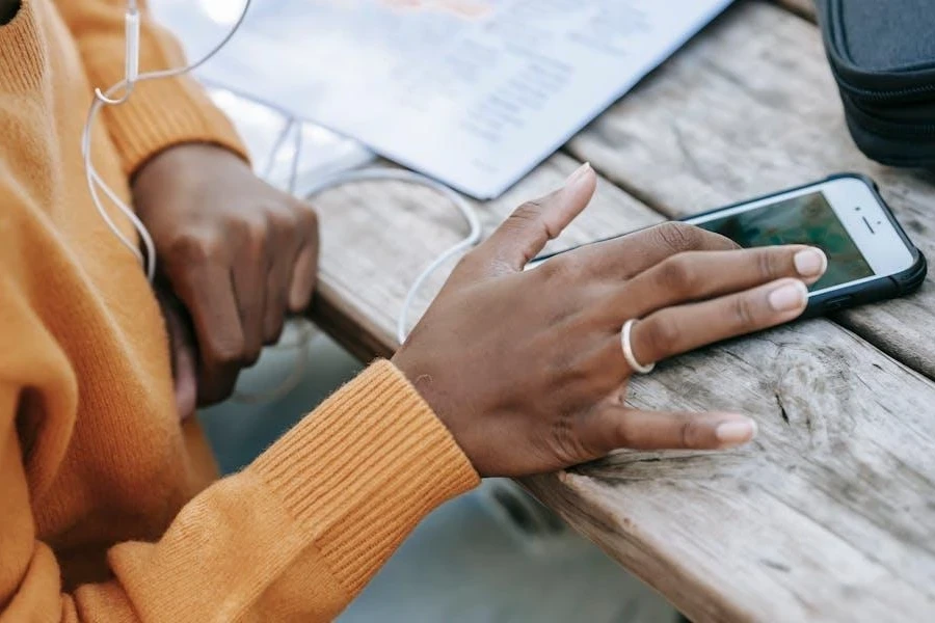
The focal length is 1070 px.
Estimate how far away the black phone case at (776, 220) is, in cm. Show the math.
Edge pixels: (681, 220), (926, 274)
Physical size ≈ 14.2 cm
Size in the image = sqrt((926 - 681)^2 + (274 - 220)^2) = 251 px
Depth = focal length * physical size / size in the image = 1070 * 14.2 / 251 = 60.5 cm
